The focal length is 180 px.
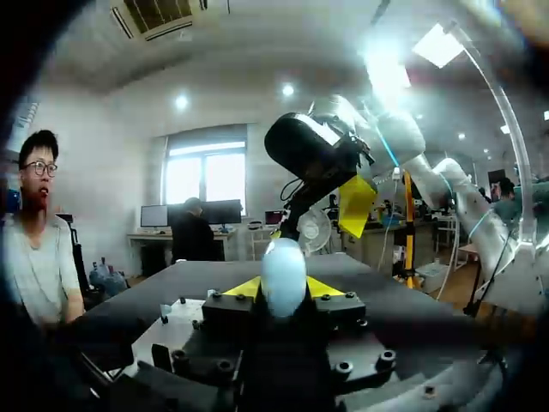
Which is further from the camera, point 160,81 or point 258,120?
point 258,120

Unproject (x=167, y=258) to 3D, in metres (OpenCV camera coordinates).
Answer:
(-1.833, 0.781, 2.392)

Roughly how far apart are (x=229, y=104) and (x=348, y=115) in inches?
98.98

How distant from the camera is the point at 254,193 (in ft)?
8.977

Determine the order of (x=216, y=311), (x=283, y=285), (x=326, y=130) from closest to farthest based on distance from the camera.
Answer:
(x=216, y=311), (x=283, y=285), (x=326, y=130)

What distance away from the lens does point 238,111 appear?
239.6cm

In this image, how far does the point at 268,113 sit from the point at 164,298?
284.5 cm

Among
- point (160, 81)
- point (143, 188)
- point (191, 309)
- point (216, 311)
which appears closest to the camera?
point (216, 311)

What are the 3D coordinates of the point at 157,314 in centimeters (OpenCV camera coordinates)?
(-22.9, 19.2, 23.0)

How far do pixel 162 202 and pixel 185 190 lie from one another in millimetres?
493

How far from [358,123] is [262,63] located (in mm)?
1910

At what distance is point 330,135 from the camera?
0.200 m

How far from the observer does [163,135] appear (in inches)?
101.27

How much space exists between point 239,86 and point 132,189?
224.3 cm

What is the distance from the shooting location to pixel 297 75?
5.789 ft

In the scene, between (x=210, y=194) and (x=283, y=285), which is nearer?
(x=283, y=285)

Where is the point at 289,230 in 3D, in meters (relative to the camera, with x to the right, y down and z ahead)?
(0.008, 0.023, 0.201)

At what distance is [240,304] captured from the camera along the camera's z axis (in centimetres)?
7.6

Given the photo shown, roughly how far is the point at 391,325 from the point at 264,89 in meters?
2.552

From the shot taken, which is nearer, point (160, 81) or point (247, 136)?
point (160, 81)

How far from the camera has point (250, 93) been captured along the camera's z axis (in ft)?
6.645

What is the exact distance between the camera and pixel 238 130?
9.051 feet

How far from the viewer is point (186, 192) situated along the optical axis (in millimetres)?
2745
